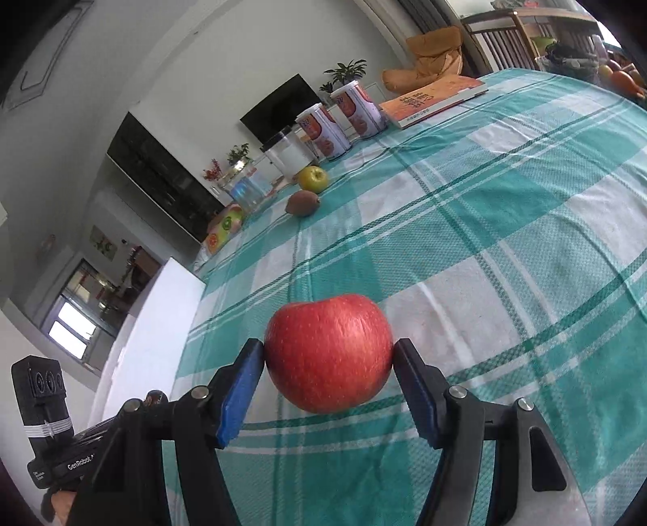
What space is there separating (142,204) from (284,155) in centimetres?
450.4

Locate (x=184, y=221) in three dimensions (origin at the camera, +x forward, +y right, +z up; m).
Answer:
(3.083, -2.050, 0.812)

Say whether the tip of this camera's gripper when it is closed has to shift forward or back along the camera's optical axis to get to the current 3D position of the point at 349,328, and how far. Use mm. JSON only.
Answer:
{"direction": "back", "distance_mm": 26}

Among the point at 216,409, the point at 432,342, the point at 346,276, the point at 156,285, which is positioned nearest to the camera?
the point at 216,409

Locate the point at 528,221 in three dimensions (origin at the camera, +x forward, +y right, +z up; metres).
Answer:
(0.135, 0.148, 0.042)

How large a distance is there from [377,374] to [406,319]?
0.070m

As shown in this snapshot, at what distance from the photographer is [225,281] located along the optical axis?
0.415 m

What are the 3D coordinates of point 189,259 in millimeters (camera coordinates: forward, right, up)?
(3647, -2276, 320)

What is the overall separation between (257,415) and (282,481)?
0.216 feet

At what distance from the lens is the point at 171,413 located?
0.212 ft

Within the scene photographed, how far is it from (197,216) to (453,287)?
355.9 cm

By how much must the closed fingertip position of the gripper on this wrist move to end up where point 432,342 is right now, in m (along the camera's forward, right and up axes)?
(0.009, 0.063, -0.003)

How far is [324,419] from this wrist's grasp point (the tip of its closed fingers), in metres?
0.060

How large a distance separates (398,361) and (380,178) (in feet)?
0.864

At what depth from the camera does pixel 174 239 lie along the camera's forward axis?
3935mm

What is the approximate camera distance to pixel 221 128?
2.375 meters

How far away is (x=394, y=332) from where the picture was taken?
0.160m

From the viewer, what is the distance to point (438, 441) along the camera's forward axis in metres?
0.059

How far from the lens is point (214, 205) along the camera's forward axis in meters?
2.965

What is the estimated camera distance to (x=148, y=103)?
1936 millimetres

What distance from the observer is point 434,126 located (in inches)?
12.24

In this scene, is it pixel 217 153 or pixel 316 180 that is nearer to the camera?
pixel 316 180

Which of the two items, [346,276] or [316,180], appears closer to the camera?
[346,276]

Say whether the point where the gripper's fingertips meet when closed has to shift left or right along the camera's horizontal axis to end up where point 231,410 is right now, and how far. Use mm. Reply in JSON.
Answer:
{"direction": "left", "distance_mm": 34}

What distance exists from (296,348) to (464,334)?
97 millimetres

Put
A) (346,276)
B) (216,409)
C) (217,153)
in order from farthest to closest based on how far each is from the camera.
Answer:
1. (217,153)
2. (346,276)
3. (216,409)
